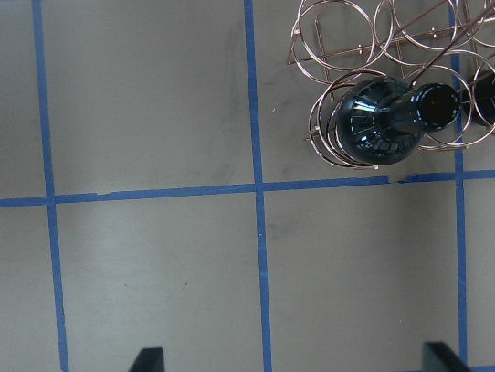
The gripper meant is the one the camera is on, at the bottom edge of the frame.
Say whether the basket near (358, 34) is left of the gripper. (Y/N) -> N
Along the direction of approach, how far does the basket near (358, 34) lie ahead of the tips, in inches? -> 13.7
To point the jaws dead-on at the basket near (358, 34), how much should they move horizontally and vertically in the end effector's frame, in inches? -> right 4.0, then up 8.5
